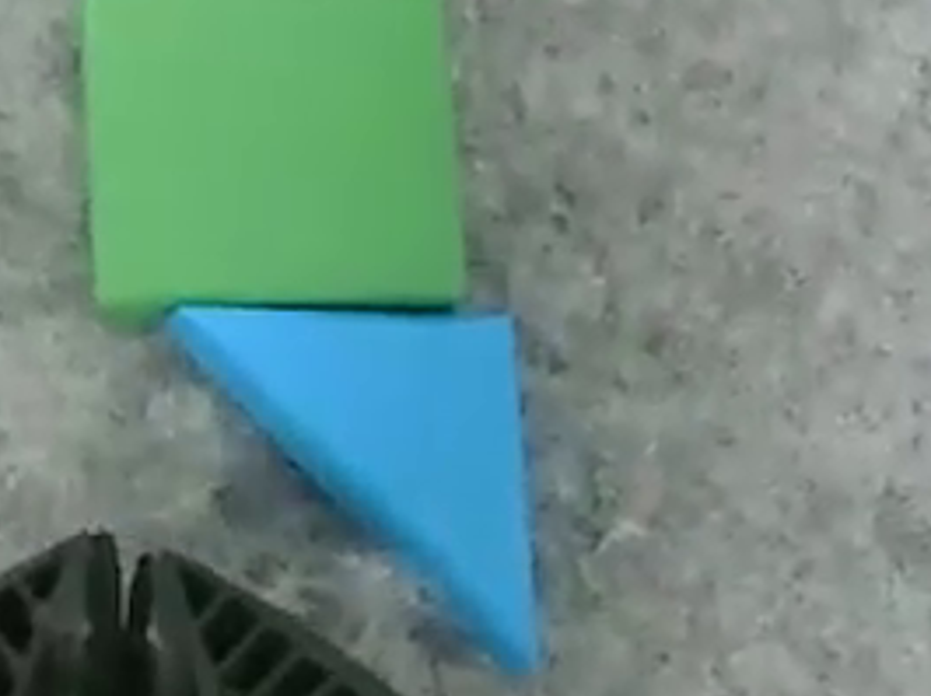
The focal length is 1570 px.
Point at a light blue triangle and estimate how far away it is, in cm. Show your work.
Position in the image: (397, 456)
Edges: (338, 504), (514, 329)
Size in pixels = sqrt((514 - 338)^2 + (504 - 329)^2) = 248 px
Physical size: about 2.4 cm
Distance = focal length * physical size / size in pixels = 1570 * 2.4 / 248 = 15.2 cm
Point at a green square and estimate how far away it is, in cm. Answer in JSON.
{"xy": [274, 127], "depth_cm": 15.1}
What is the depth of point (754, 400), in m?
0.17
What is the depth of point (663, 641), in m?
0.16
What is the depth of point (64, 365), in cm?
15.2
